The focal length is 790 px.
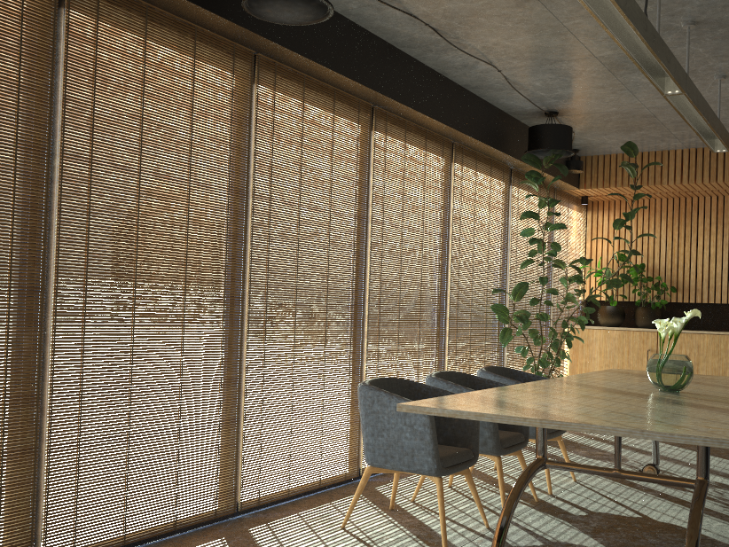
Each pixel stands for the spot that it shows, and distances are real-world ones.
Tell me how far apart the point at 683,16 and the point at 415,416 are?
3326 millimetres

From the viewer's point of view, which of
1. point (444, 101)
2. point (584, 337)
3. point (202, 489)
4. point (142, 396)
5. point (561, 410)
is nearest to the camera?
point (561, 410)

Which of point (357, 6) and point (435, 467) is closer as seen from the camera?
point (435, 467)

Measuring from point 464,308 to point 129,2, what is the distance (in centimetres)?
463

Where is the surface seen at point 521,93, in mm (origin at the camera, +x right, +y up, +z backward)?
(1452, 1667, -7293)

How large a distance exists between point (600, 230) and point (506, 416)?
8.17 meters

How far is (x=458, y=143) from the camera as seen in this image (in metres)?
7.78

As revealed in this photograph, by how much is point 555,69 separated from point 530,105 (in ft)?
3.80

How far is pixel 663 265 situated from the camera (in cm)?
1067

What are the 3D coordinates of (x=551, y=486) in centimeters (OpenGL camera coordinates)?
(146, -167, -607)

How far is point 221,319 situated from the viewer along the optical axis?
5.01m

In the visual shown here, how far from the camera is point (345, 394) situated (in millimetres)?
6176

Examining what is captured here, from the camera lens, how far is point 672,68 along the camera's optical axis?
188 inches

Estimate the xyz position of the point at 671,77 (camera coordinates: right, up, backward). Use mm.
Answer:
(1888, 1203, -4809)

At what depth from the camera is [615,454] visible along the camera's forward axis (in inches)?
158

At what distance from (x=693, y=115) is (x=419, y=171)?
2405 mm

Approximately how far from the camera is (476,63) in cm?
664

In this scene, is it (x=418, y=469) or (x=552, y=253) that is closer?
(x=418, y=469)

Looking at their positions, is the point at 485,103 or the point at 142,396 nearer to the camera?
the point at 142,396

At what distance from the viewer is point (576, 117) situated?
27.1 feet

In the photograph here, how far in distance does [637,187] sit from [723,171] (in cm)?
162

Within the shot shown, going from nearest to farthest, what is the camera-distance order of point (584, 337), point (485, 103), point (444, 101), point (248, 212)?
point (248, 212)
point (444, 101)
point (485, 103)
point (584, 337)

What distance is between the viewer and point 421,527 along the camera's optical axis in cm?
503
